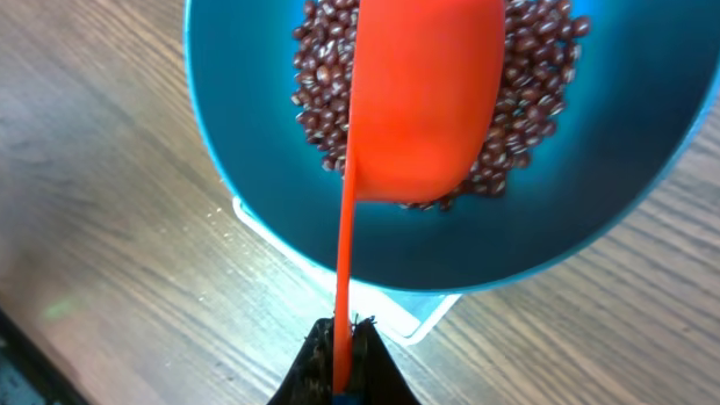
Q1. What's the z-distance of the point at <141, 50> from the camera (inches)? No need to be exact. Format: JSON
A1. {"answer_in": 11}

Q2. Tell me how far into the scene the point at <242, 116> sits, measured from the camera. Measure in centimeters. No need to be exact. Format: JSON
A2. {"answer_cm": 16}

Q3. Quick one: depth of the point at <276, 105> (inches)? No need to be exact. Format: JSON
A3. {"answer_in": 7}

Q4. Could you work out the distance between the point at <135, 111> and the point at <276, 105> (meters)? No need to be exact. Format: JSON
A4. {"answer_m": 0.18}

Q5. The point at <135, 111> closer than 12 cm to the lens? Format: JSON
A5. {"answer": false}

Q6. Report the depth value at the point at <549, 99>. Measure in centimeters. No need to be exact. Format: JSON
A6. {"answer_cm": 15}

